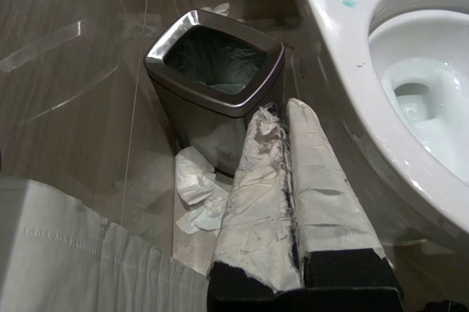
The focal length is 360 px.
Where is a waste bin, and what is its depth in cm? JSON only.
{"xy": [214, 61], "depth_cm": 76.2}
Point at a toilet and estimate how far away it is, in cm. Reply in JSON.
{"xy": [446, 59], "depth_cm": 61.2}
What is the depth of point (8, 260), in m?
0.148
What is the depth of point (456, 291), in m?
0.663
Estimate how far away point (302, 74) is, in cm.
80.8
